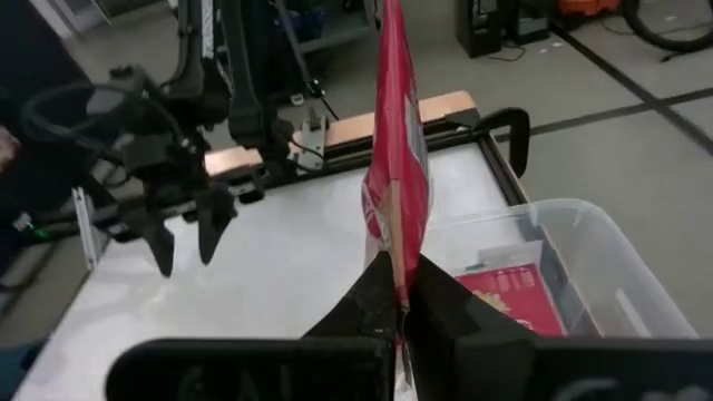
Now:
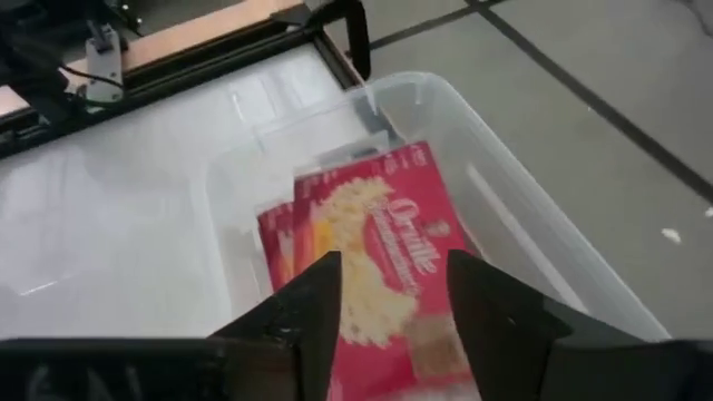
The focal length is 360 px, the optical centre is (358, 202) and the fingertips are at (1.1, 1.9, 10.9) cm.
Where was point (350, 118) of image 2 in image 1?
[510, 226]
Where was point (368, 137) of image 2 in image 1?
[523, 243]
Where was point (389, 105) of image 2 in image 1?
[548, 222]
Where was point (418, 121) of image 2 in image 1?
[573, 239]
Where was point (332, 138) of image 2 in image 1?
[491, 238]
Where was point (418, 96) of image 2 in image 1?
[577, 220]
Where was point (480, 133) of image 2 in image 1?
[634, 264]
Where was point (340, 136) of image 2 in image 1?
[499, 238]
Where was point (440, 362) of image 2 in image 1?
out of view
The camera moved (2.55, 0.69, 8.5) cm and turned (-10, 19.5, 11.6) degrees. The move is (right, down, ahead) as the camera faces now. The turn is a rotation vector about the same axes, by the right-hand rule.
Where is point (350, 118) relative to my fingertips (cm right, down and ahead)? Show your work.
In image 1: (510, 226)
Lens distortion: small
With the camera's turn undone = (510, 226) rotated by (10, -19.5, -11.6) degrees = (376, 146)
Shift in y = 146 - 118 = 28 px
Pixels from centre = 146 - 202 = -56 px
Depth = (focal length * move down - pixels from centre * move ahead) / shift = (360 * 0.69 - (-56) * 8.5) / 28 = (248.4 - (-476)) / 28 = 724.4 / 28 = 25.9 cm
Right of the camera = (x - centre x) * depth / focal length = (350 - 358) * 25.9 / 360 = -0.6 cm
Down from the camera = (y - centre y) * depth / focal length = (118 - 202) * 25.9 / 360 = -6.0 cm
Offset = (right, down, depth) - fingertips = (-0.6, -6.0, 25.9) - (1.1, 1.9, 10.9) = (-1.7, -7.9, 15.0) cm
If I closed now, would that point be between the fingertips? no
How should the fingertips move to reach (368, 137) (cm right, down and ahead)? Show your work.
In image 1: (523, 243)
Lens distortion: small
With the camera's turn undone = (523, 243) rotated by (10, -19.5, -11.6) degrees = (389, 160)
Shift in y = 160 - 137 = 23 px
Pixels from centre = 160 - 202 = -42 px
Depth = (focal length * move down - pixels from centre * move ahead) / shift = (360 * 0.69 - (-42) * 8.5) / 23 = (248.4 - (-357)) / 23 = 605.4 / 23 = 26.3 cm
Right of the camera = (x - centre x) * depth / focal length = (368 - 358) * 26.3 / 360 = 0.7 cm
Down from the camera = (y - centre y) * depth / focal length = (137 - 202) * 26.3 / 360 = -4.7 cm
Offset = (right, down, depth) - fingertips = (0.7, -4.7, 26.3) - (1.1, 1.9, 10.9) = (-0.4, -6.6, 15.4) cm
If I closed now, would that point be between the fingertips? no
